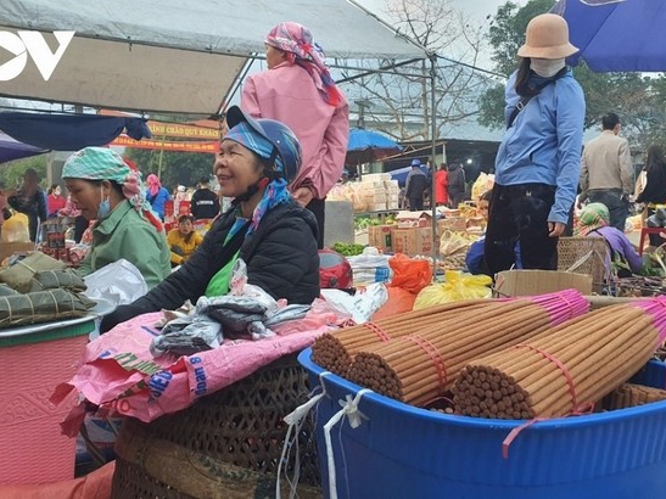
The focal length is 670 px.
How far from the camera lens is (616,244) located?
16.8 ft

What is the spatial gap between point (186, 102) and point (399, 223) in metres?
3.58

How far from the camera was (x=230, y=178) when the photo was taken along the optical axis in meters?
2.53

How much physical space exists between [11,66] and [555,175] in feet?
20.2

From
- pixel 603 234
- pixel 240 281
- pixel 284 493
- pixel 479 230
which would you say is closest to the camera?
pixel 284 493

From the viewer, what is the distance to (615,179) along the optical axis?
24.7 feet

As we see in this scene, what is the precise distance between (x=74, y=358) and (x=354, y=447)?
5.45ft

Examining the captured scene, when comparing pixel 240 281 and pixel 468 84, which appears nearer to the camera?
pixel 240 281

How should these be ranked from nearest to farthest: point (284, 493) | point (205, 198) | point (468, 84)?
point (284, 493), point (205, 198), point (468, 84)

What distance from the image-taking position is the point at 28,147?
14.4 m

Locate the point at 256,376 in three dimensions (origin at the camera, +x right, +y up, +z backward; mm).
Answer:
(-190, -315, -1671)

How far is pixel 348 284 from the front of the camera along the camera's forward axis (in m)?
3.71

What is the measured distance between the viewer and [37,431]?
2535mm

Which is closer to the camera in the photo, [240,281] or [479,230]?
[240,281]

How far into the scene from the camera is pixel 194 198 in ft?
41.7

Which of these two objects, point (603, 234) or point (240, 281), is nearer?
point (240, 281)

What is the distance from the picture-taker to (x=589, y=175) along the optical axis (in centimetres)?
773

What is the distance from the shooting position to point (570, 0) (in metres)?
4.86

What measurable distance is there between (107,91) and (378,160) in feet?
33.4

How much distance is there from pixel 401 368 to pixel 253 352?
1.72 feet

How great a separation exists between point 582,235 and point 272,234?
351cm

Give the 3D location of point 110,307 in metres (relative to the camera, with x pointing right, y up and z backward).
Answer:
(-0.94, -0.24, -2.84)

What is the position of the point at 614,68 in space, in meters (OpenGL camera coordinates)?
(2.41, 1.55, -5.74)
